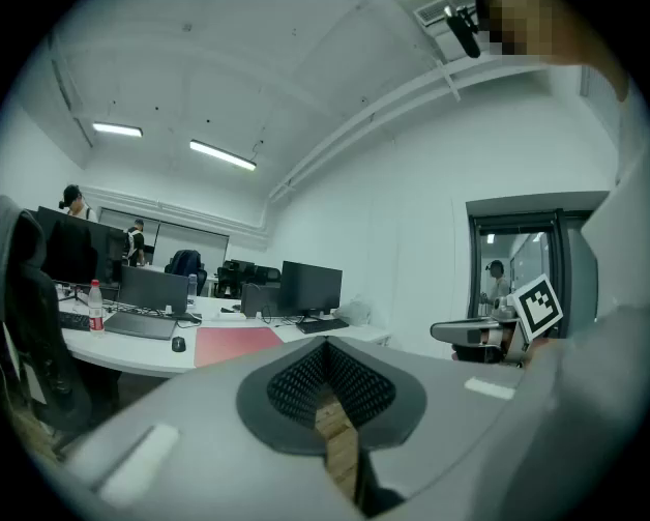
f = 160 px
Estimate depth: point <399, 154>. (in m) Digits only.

1.39

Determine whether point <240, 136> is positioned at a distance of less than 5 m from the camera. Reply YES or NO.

YES

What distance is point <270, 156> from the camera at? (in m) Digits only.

2.78

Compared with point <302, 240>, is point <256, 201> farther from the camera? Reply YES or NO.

YES

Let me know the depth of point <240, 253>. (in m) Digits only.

3.73

